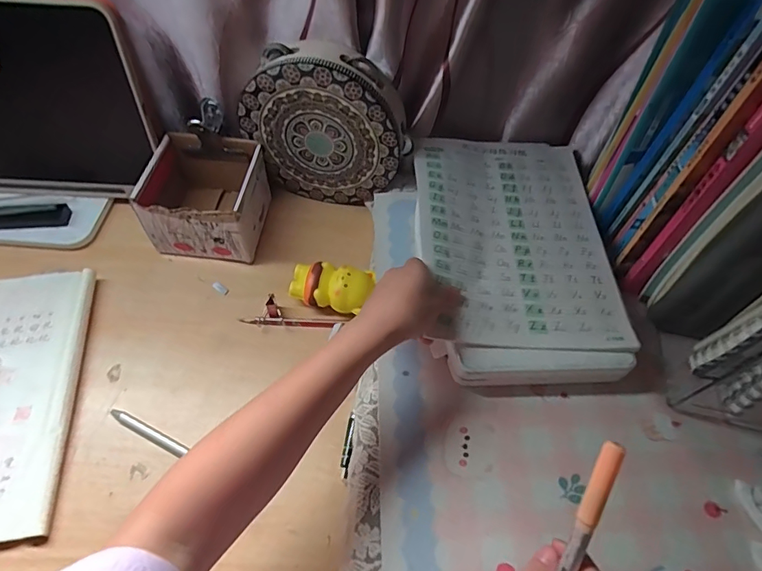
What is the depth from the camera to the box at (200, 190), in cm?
50.6
